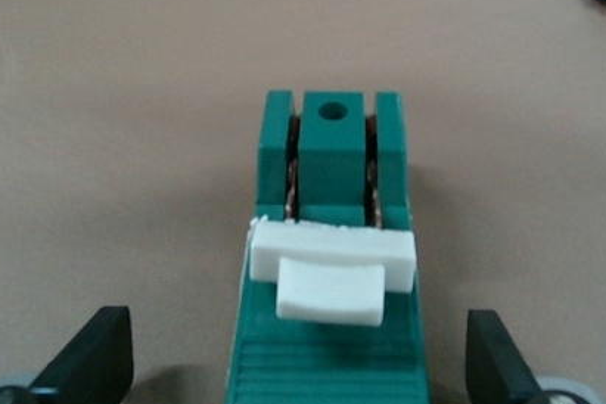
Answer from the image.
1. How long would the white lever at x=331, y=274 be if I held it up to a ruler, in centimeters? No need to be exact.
4 centimeters
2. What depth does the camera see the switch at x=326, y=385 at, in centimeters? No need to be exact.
12 centimeters
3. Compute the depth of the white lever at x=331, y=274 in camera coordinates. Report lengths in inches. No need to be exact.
5 inches
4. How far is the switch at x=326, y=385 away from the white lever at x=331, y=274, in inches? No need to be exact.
1 inch
